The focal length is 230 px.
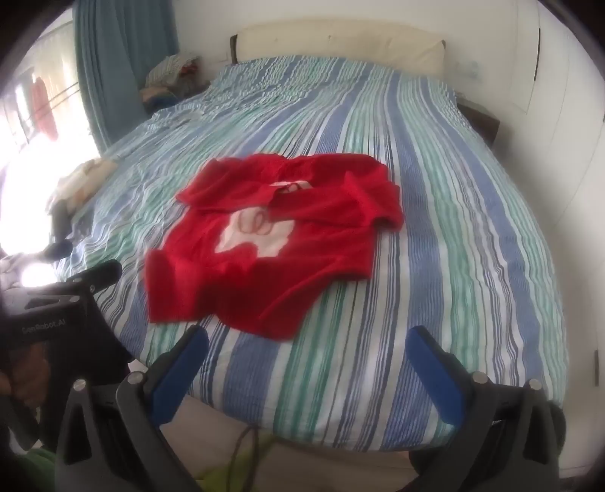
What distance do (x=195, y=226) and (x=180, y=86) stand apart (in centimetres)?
224.5

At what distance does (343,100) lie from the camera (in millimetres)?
881

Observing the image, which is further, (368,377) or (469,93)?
(469,93)

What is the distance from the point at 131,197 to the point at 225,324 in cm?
48.1

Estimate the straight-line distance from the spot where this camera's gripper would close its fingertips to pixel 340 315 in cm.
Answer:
15.9

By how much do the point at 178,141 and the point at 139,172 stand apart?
0.197 metres

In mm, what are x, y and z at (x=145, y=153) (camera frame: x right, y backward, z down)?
(-601, -659, -399)

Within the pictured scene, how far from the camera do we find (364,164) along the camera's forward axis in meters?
0.436

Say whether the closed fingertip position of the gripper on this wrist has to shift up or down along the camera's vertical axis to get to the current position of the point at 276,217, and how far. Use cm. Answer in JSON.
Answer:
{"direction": "up", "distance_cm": 10.5}

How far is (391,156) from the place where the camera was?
0.488 m

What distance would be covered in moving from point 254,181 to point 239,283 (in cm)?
25.9

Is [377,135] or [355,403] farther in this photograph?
[377,135]

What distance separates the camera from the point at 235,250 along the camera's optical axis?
1.103 ft

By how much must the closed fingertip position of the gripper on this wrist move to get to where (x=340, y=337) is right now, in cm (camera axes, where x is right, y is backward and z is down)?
(4.1, -13.5, 5.6)

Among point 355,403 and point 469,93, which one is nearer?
point 355,403

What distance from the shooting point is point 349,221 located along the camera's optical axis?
1.184ft

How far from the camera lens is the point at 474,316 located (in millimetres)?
252

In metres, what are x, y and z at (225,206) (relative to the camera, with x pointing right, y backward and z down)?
(-0.146, -0.405, -0.097)

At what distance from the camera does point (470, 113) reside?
3.340 ft

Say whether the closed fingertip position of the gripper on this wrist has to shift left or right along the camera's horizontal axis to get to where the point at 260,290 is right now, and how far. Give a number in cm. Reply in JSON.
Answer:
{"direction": "left", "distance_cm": 5.4}

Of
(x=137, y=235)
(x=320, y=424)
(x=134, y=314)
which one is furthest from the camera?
(x=137, y=235)

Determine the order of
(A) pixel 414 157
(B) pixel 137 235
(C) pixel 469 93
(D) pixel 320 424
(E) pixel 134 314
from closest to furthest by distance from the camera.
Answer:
(D) pixel 320 424 < (E) pixel 134 314 < (B) pixel 137 235 < (A) pixel 414 157 < (C) pixel 469 93

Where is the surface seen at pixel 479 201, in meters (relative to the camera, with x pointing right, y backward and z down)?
(0.376, -0.384, -0.124)

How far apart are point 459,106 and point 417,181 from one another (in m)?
1.293

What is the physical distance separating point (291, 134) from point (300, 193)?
11.69 inches

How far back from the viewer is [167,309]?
27.8 cm

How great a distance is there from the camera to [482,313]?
0.828ft
